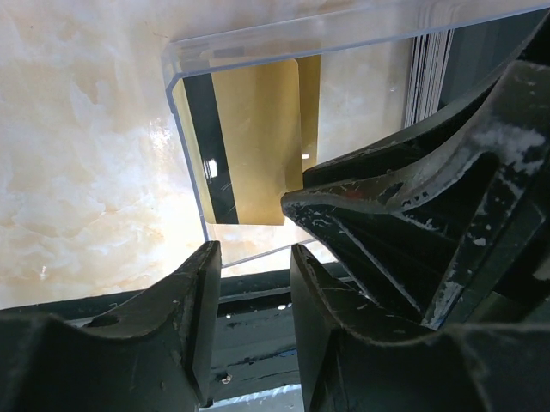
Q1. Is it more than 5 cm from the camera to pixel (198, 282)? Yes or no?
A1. yes

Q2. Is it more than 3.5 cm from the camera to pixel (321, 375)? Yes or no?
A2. yes

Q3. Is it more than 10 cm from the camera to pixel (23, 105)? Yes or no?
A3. yes

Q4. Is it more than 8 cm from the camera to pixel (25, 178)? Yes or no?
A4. yes

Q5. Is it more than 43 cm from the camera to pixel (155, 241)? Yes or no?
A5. no

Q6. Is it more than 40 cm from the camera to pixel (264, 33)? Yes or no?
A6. no

